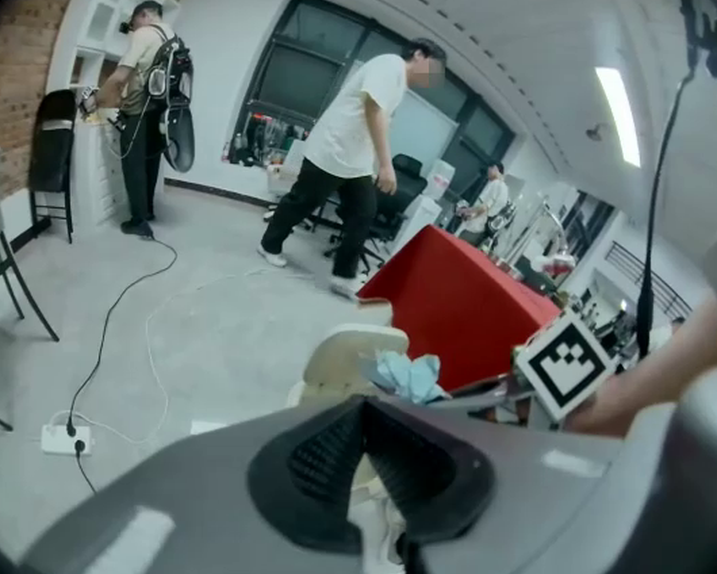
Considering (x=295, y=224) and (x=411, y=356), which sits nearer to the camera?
(x=411, y=356)

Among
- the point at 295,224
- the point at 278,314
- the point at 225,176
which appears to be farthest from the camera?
the point at 225,176

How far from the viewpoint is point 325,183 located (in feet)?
3.42

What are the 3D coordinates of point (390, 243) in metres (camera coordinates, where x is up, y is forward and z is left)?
(0.583, 2.641, -0.418)

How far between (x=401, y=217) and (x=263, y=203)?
160.2 cm

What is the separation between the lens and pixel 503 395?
0.16 meters

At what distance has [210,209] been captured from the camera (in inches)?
65.34

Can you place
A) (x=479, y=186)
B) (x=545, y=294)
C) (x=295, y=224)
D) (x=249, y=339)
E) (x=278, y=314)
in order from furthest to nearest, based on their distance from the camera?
1. (x=479, y=186)
2. (x=295, y=224)
3. (x=278, y=314)
4. (x=249, y=339)
5. (x=545, y=294)

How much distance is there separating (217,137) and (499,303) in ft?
8.70

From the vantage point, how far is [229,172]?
1858 millimetres

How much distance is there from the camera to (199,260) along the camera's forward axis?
3.623 feet

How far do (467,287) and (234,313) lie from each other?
1.02 m

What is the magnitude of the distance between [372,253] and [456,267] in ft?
5.48

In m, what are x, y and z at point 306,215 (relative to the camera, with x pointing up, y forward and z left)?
(0.443, 1.216, 0.323)

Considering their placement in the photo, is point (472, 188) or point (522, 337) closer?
point (522, 337)

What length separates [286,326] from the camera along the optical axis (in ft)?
3.35

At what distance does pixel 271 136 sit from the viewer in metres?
2.01

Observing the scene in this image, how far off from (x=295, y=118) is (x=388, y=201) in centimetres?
149.7

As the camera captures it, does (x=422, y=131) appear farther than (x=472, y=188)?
No

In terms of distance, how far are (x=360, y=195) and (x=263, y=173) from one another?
151.9cm

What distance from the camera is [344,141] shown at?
0.89 metres

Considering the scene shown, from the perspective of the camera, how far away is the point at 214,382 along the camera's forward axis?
646 millimetres

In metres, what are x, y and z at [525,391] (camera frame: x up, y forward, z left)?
(-0.096, 0.143, -0.155)
